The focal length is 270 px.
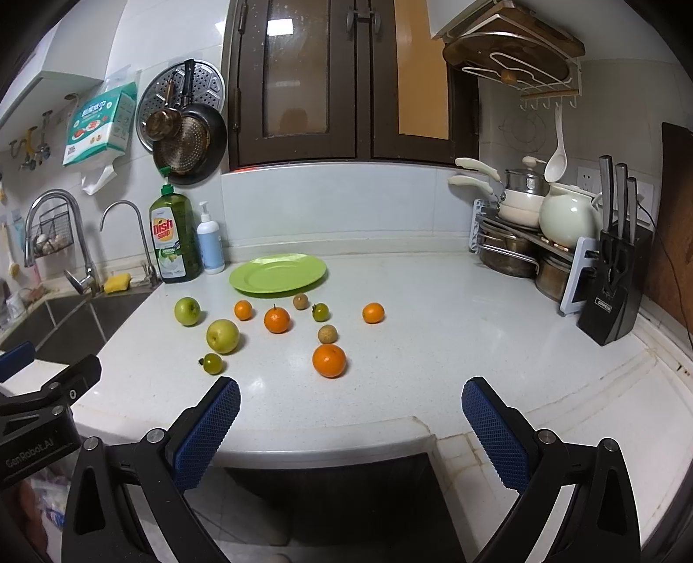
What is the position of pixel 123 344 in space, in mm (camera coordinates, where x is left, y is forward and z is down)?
(410, 358, 107)

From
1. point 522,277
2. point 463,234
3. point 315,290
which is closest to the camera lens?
point 315,290

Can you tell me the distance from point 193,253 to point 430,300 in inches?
22.47

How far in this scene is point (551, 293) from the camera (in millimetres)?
491

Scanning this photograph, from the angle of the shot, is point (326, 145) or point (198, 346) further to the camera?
point (326, 145)

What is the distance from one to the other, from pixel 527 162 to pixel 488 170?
0.380 ft

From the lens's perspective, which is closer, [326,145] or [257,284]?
[257,284]

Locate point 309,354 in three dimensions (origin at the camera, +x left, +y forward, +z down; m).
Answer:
(0.051, 0.361, 0.101)

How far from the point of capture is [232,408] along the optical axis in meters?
0.096

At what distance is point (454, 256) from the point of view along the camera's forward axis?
0.742 m

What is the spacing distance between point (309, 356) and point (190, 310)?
23.3 centimetres

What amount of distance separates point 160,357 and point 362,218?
58.9 cm

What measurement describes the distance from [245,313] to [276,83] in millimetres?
659

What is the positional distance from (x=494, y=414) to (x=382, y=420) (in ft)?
0.681

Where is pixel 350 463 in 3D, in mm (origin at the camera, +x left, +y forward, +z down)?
(-3, 228, 182)

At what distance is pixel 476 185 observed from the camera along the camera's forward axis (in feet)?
2.125

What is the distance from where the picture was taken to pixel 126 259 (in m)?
0.663

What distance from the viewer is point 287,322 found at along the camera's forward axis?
1.328 ft

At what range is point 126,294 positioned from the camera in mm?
595

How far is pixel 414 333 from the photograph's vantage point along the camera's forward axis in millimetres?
403

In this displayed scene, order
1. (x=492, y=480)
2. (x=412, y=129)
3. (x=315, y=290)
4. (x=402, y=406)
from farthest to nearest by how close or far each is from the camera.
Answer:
(x=412, y=129) > (x=315, y=290) > (x=402, y=406) > (x=492, y=480)

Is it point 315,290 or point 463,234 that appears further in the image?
point 463,234

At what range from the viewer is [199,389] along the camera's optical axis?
0.947 feet
